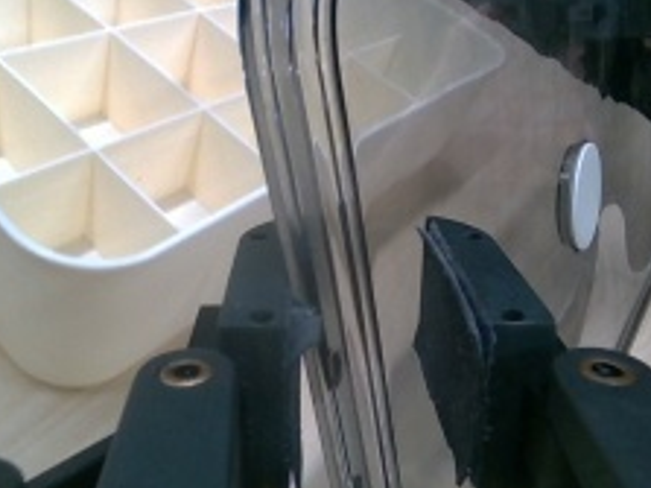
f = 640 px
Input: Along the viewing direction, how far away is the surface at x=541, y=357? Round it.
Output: It's 0.08 meters away.
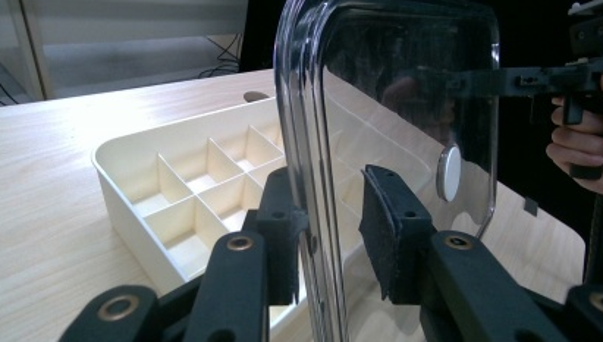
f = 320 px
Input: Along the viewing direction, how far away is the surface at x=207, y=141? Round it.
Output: It's 0.34 meters away.
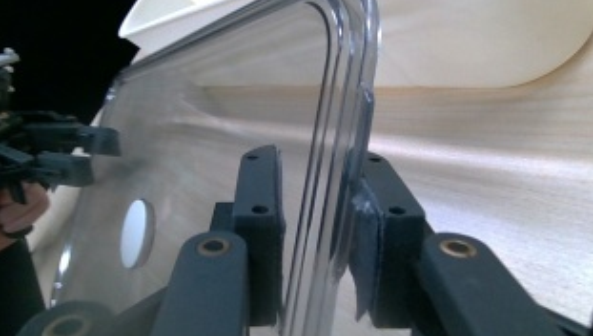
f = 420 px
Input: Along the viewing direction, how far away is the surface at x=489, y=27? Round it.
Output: It's 0.13 meters away.
